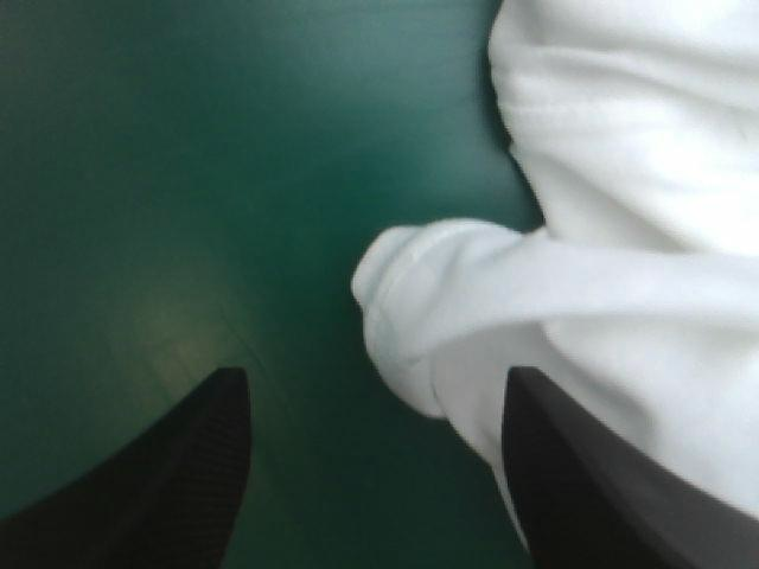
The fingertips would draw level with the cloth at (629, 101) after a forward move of 31 millimeters.
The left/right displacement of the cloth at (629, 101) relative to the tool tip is 54 millimeters to the right.
